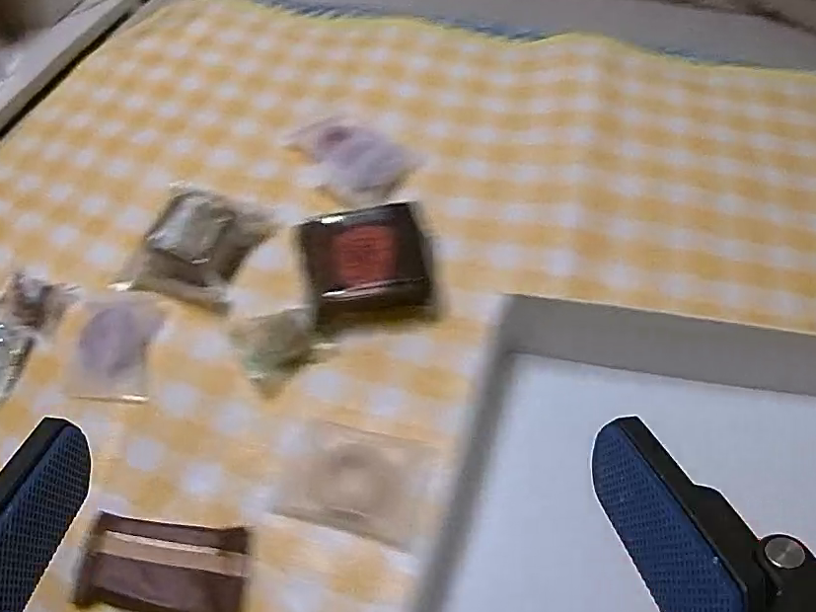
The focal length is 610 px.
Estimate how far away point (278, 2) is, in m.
0.624
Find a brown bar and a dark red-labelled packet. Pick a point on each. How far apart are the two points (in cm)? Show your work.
Brown bar: at (165, 570), depth ≈ 26.0 cm
Dark red-labelled packet: at (367, 257), depth ≈ 35.6 cm
Gap across the image ≈ 18.3 cm
Depth gap = 35.6 − 26.0 = 9.6 cm
Straight-line distance = √(gap across the image² + depth gap²) = √(18.3² + 9.6²) = 20.7 cm
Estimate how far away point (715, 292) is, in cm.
31.6
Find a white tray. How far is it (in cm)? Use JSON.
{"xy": [725, 390], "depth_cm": 27.2}
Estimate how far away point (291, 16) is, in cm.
59.3
